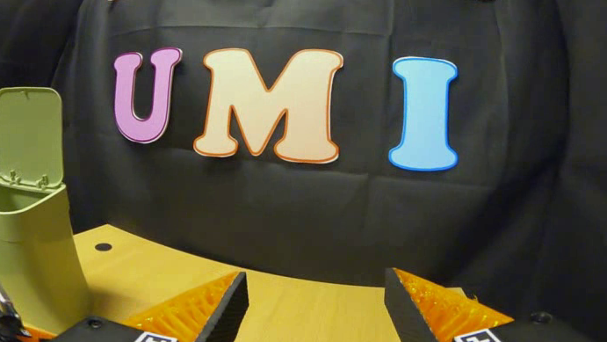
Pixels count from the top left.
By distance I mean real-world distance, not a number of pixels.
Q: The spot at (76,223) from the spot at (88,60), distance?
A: It comes to 0.663 m.
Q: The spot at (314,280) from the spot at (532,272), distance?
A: It comes to 0.615 m.
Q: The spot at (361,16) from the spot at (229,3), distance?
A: It comes to 0.358 m.
